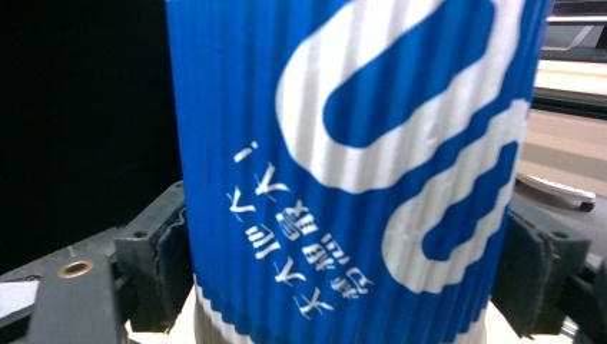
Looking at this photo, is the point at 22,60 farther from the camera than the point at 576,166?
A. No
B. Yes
A
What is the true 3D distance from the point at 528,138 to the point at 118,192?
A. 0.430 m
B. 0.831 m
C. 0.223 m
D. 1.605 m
D
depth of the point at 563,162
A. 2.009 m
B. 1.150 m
B
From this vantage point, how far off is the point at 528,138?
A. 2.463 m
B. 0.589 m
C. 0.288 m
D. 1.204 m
D
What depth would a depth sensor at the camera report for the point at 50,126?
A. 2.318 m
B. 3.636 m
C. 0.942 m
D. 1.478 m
C
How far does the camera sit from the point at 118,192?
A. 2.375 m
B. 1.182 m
B
